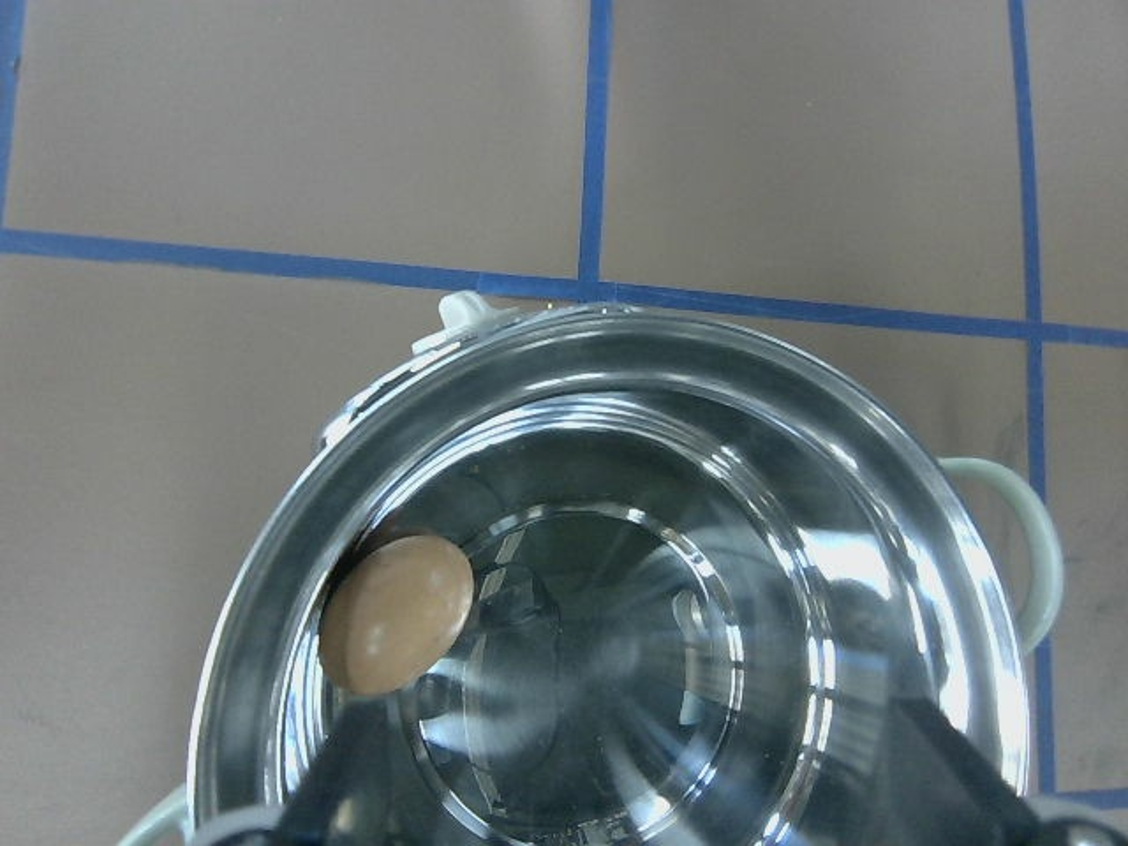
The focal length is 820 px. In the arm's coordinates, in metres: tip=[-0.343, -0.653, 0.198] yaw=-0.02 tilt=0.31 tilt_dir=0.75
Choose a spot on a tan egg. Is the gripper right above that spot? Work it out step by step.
Tan egg: pixel (397, 612)
Where the gripper would land: (508, 619)
Offset right in the picture ≈ -0.043 m
Offset up in the picture ≈ 0.008 m
Picture right, in the arm's axes = (cos(yaw), sin(yaw)) = (cos(-0.02), sin(-0.02)) = (1.000, -0.020)
Picture up, in the arm's axes = (-sin(yaw), cos(yaw)) = (0.020, 1.000)
Move = offset right × picture right + offset up × picture up = -0.043 × (1.000, -0.020) + 0.008 × (0.020, 1.000) = (-0.043, 0.009) m
Goal = tip + move = (-0.343, -0.653) + (-0.043, 0.009) = (-0.386, -0.644) m
Distance to move = √((-0.043)² + 0.009²) = 0.044 m
Lined up (within 0.02 m)? 0.044 ≥ 0.02, so no
